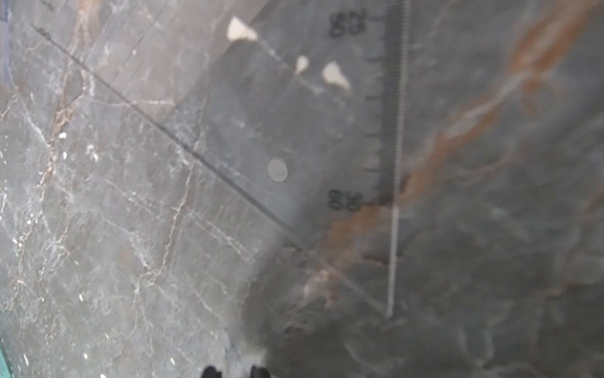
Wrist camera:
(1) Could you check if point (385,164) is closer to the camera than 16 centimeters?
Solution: yes
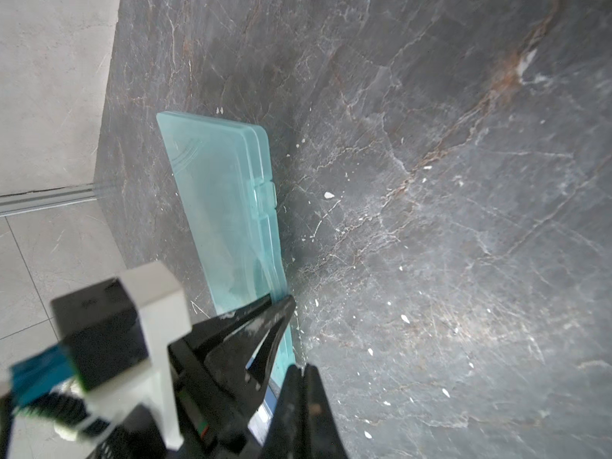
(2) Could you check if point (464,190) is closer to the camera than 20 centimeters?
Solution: yes
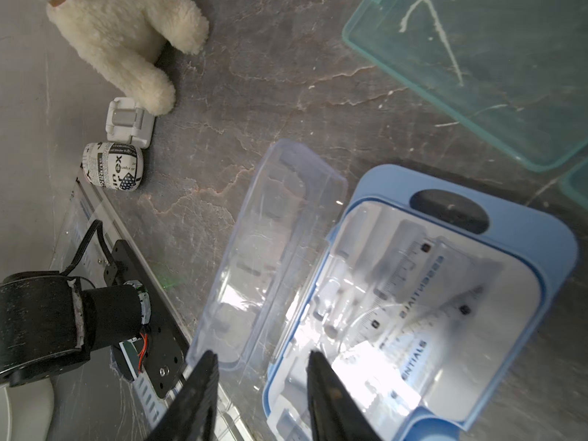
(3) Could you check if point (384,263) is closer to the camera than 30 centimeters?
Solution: yes
